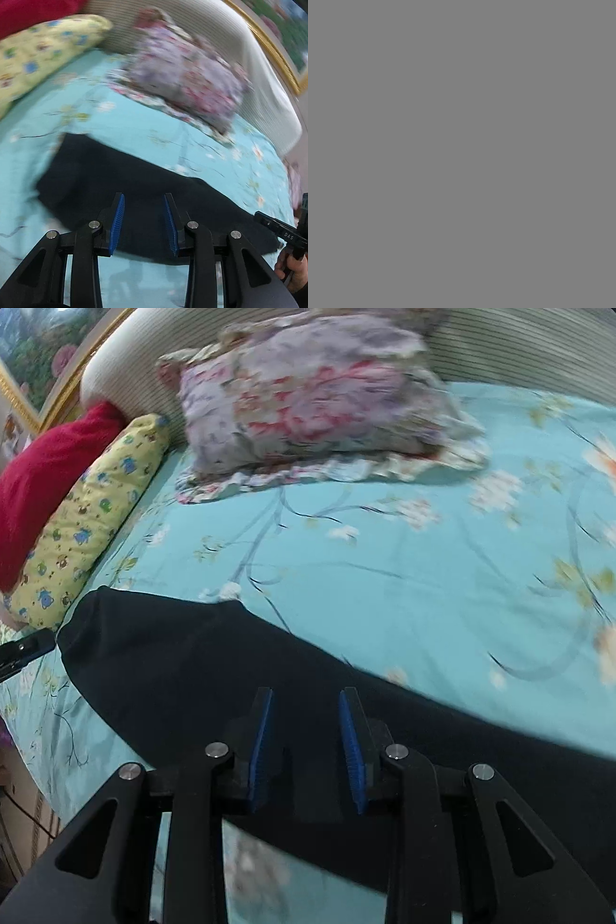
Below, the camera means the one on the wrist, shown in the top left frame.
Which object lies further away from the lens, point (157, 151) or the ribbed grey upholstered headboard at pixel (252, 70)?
The ribbed grey upholstered headboard at pixel (252, 70).
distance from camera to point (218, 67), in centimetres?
Roughly 34.5 centimetres.
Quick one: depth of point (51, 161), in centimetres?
Roughly 17.7 centimetres.
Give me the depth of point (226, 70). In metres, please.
Roughly 0.357 metres.
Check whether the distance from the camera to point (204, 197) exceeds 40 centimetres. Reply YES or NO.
NO.
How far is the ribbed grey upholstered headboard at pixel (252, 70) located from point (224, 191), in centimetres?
Roughly 45.4 centimetres.
